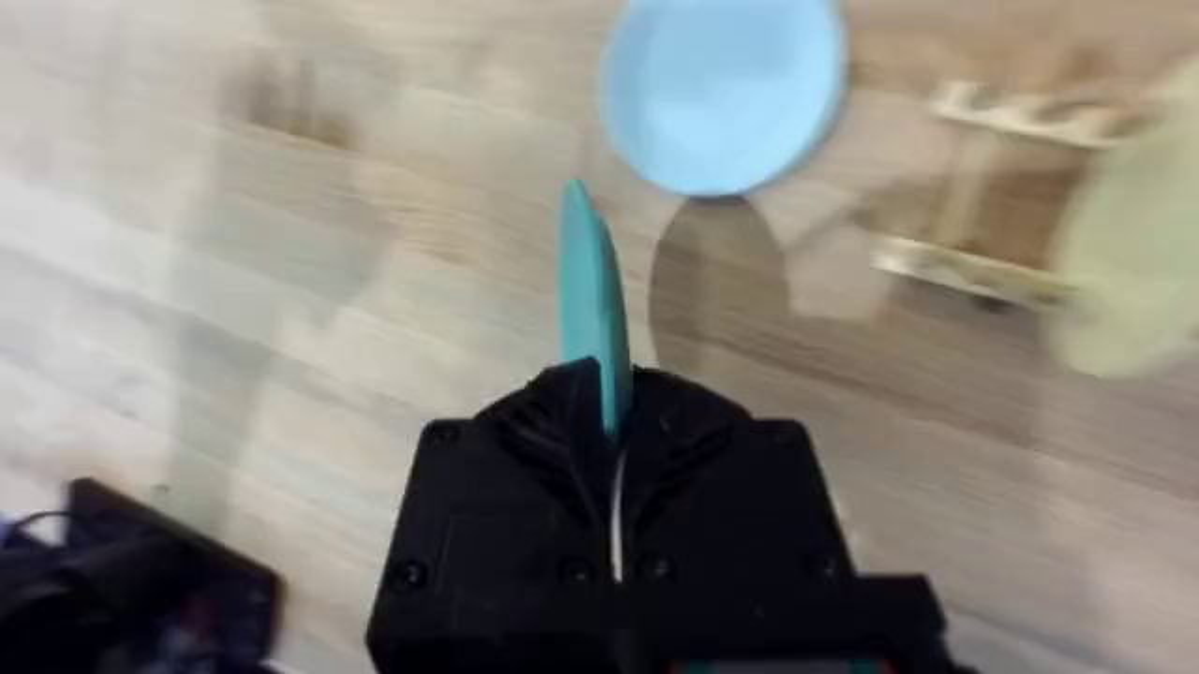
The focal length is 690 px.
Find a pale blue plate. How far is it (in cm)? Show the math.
Position in the image: (722, 75)
Edges: (600, 98), (840, 98)
Size in the image = 840 - 600 = 240 px
True size: about 11.6 cm
Depth = focal length * true size / size in the image = 690 * 11.6 / 240 = 33.4 cm
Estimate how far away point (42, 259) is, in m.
0.510
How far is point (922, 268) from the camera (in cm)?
30.2
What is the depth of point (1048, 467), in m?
0.311
